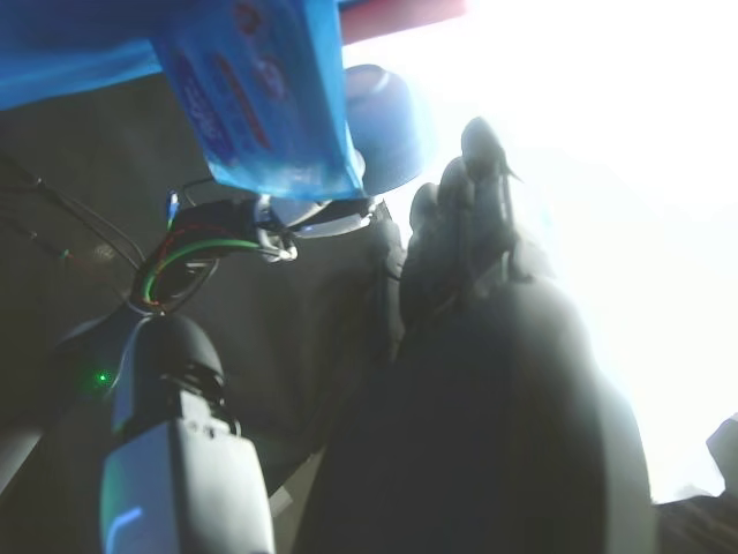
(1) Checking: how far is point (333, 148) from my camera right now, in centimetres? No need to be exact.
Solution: 13 centimetres
